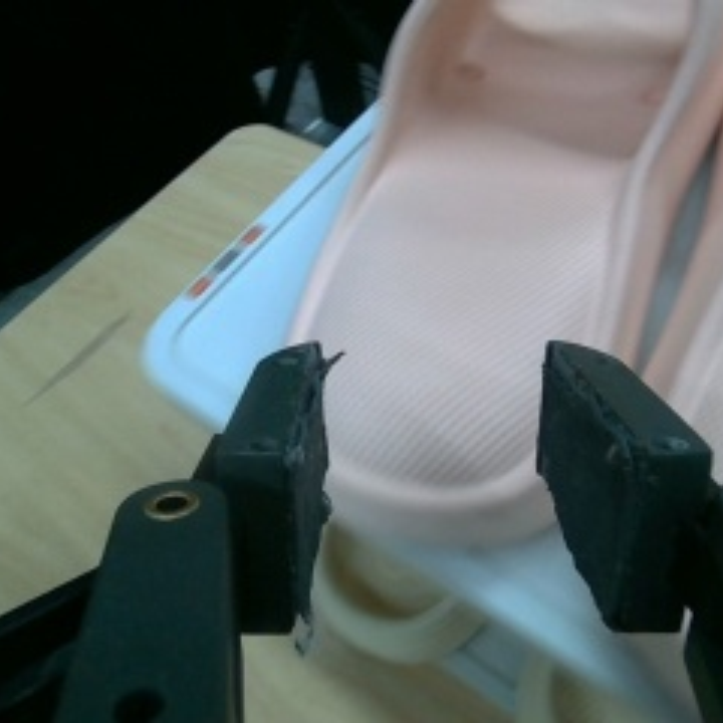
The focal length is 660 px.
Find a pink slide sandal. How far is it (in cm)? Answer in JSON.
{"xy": [552, 97], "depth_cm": 23.5}
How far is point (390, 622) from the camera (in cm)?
25.7
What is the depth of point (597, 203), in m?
0.218
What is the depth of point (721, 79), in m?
0.212
